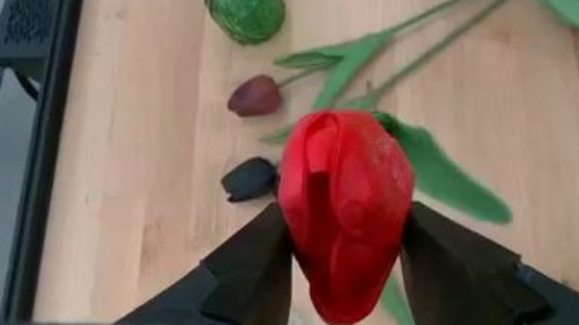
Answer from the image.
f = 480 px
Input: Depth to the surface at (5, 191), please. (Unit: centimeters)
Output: Depth: 168.2 cm.
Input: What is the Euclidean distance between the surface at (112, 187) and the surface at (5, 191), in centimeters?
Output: About 145.0 cm.
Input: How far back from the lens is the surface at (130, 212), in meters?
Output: Close to 0.465 m.
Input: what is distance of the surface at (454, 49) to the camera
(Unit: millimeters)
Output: The depth is 405 mm.
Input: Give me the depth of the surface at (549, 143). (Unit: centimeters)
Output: Somewhere near 36.4 cm.
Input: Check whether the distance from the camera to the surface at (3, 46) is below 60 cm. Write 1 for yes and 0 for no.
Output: 0
